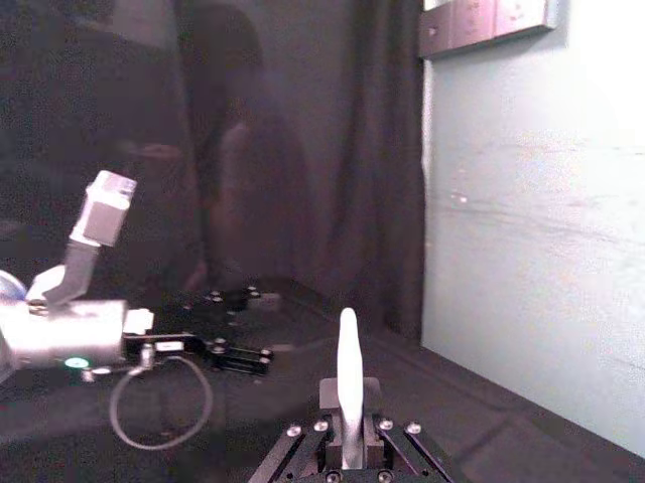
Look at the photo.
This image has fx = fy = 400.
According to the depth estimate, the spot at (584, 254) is 66 cm from the camera.
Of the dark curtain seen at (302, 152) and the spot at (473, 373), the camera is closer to the spot at (473, 373).
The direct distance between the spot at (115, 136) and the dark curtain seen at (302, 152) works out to 36 cm.
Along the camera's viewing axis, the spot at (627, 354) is 63 cm out.
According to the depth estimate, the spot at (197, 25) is 71 cm from the camera.
